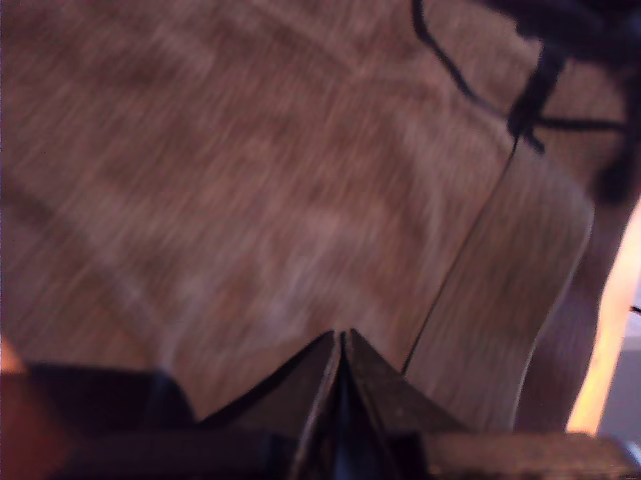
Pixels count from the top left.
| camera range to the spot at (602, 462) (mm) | 52 |
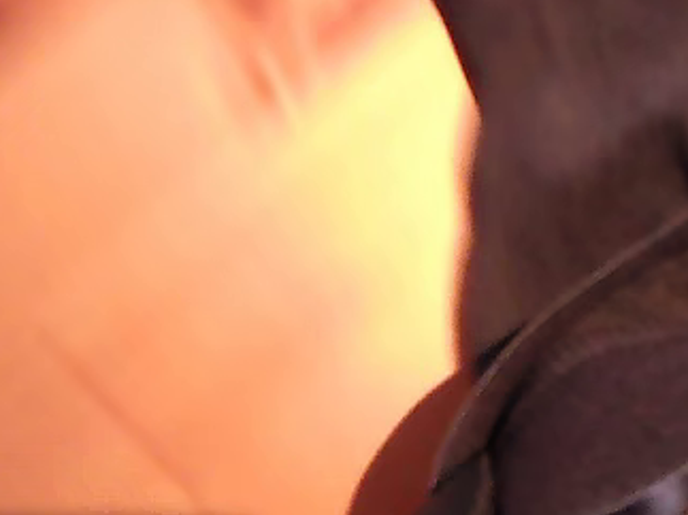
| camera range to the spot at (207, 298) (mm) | 187 |
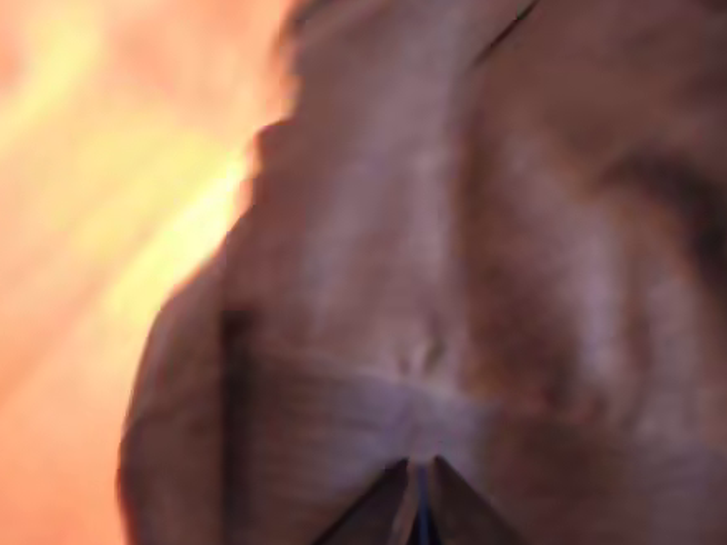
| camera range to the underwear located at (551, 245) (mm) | 177 |
